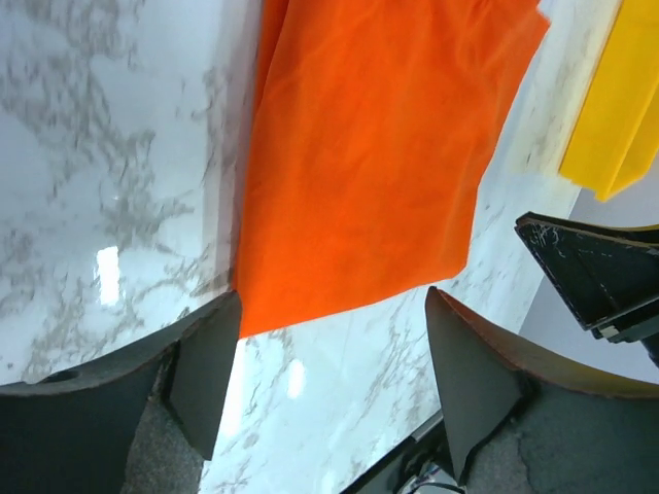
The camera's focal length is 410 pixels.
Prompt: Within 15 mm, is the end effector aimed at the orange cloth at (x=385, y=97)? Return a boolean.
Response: false

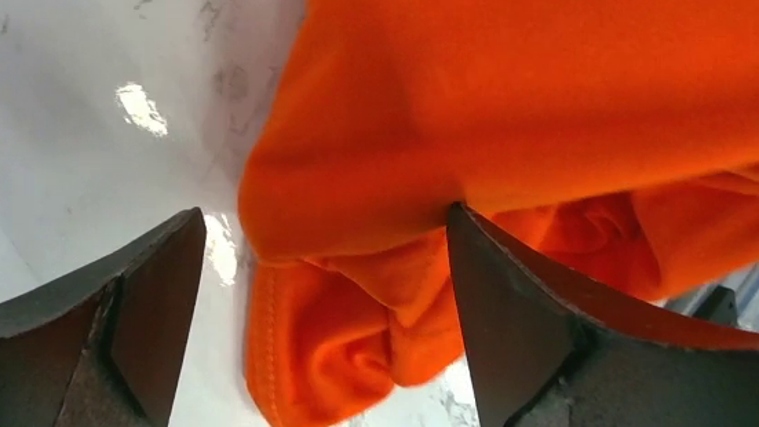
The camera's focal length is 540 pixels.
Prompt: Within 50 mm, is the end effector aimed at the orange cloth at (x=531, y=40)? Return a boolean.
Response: false

